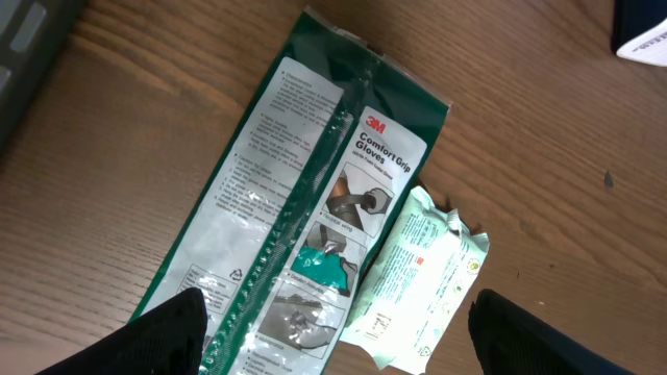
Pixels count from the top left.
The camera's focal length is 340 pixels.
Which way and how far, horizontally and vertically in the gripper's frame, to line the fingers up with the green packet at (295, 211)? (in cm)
2.8cm left and 4.8cm down
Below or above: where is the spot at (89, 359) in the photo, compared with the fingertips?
Below
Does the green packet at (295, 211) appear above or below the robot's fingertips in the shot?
Above
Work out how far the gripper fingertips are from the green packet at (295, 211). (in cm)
About 14.7cm
